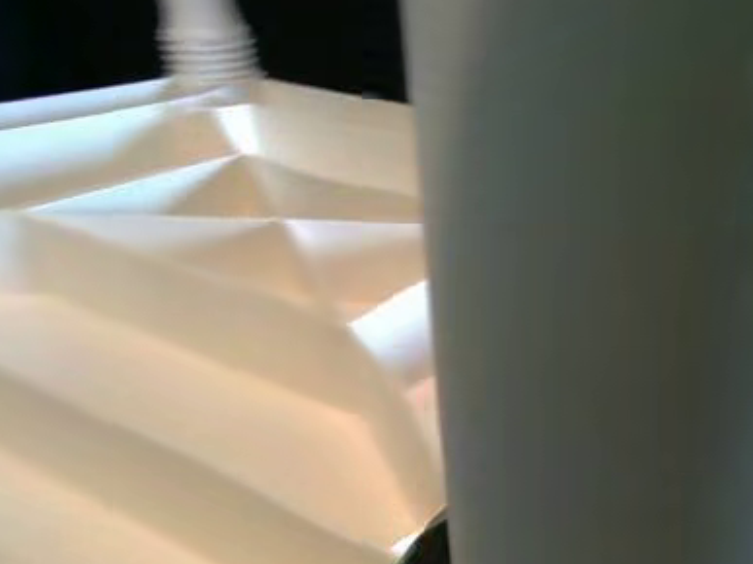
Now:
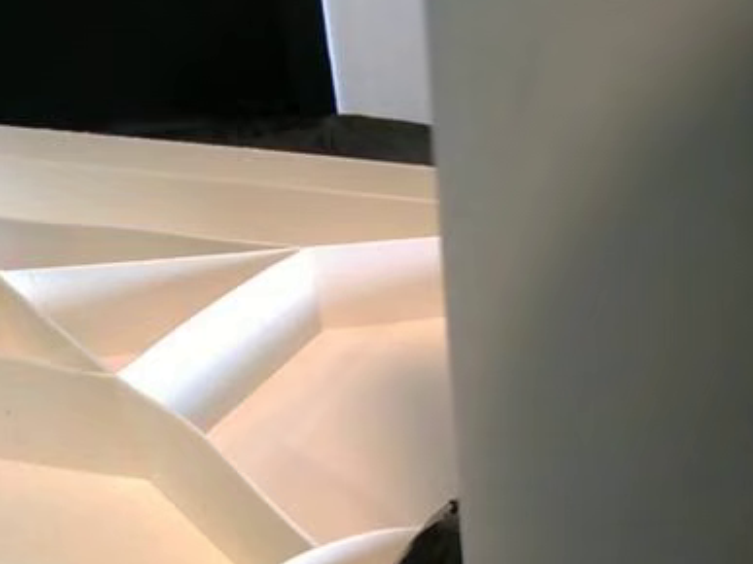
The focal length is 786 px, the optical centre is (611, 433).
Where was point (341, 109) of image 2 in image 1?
hidden
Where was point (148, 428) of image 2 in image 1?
[364, 376]
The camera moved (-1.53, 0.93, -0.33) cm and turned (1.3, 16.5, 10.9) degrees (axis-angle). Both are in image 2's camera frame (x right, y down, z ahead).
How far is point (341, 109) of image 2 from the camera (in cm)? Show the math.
In image 1: hidden, so can't triangulate
Depth ~ 63.6 cm
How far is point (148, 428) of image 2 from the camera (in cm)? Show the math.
In image 1: (364, 376)
Lens distortion: small
Corrected for the turn = (364, 376) rotated by (-1.3, -16.5, -10.9) degrees = (78, 465)
Shift in x = 78 - 148 = -70 px
Pixels from centre = 78 - 611 = -533 px
Depth = (focal length * move right - pixels from centre * move ahead) / shift = (786 * (-1.53) - (-533) * (-0.33)) / (-70) = (-1202.58 - 175.89) / (-70) = -1378.47 / (-70) = 19.7 cm
